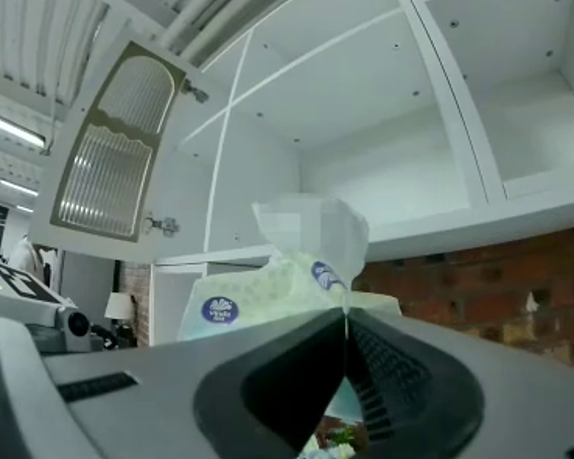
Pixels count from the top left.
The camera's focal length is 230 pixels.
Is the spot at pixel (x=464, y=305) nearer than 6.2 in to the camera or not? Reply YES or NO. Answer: NO.
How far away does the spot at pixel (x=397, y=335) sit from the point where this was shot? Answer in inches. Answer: I'd estimate 3.2 in.
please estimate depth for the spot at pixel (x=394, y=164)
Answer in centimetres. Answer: The depth is 45.0 cm.
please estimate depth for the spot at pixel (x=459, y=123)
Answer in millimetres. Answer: Estimated at 162 mm.
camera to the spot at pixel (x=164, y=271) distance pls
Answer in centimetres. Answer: The spot at pixel (x=164, y=271) sits about 55.3 cm away.
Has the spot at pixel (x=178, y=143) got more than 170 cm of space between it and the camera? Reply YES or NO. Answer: NO.
